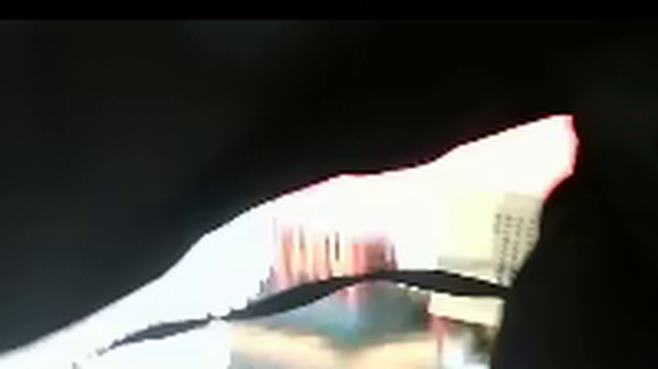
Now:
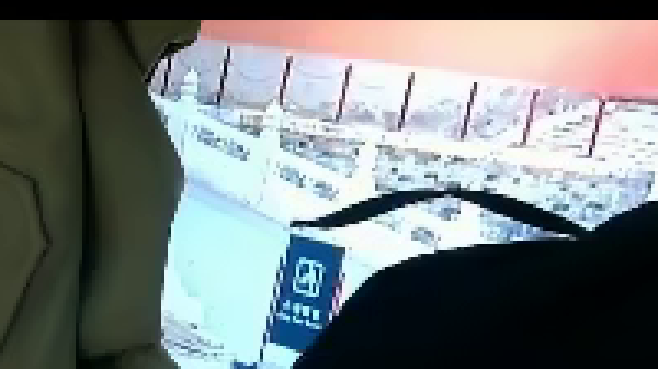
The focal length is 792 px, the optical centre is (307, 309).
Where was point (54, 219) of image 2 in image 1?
out of view
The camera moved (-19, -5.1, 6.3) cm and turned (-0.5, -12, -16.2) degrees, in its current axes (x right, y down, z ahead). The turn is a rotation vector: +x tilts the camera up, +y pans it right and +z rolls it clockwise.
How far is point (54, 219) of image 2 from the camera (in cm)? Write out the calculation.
In image 1: out of view, so can't triangulate
Depth by eye ≈ 37.8 cm
